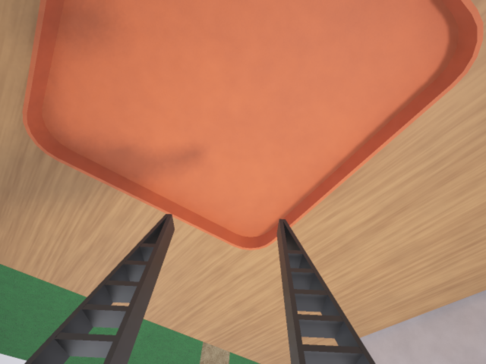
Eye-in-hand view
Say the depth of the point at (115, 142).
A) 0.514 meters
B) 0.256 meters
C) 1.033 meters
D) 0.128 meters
B) 0.256 meters

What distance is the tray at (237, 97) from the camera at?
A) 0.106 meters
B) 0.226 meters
B) 0.226 meters

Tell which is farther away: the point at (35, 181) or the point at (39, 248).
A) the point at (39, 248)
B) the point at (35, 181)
A) the point at (39, 248)

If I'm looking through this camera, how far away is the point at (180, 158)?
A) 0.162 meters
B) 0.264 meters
B) 0.264 meters

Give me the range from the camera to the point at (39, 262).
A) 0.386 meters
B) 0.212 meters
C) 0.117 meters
A) 0.386 meters

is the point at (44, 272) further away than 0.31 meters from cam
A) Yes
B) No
A) Yes

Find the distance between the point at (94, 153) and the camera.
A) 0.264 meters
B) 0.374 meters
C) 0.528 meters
A) 0.264 meters

